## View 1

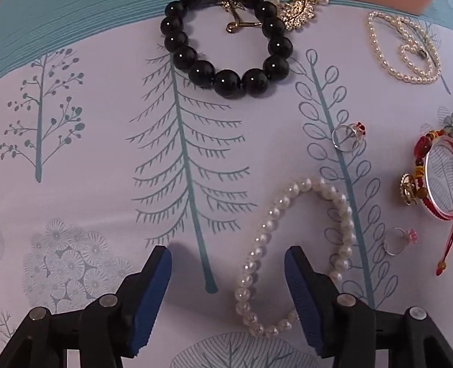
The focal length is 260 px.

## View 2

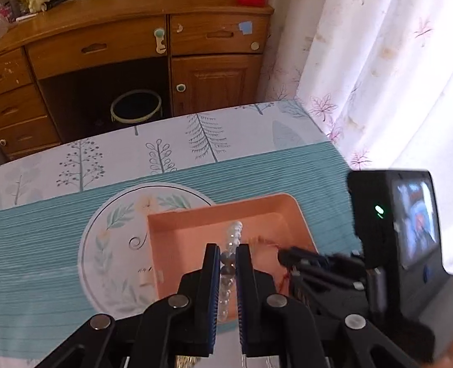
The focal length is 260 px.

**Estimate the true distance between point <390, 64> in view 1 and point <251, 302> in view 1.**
Approximately 18.5 cm

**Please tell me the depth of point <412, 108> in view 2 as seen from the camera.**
Approximately 34.1 cm

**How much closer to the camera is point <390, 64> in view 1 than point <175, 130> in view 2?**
27.0 cm

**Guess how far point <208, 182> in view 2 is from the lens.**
Approximately 36.1 cm

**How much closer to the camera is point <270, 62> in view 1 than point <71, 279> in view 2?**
12.9 cm

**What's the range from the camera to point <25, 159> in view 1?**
Approximately 13.6 cm

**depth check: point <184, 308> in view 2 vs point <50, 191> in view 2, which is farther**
Point <50, 191> in view 2

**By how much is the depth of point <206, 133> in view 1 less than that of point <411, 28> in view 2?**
16.3 cm

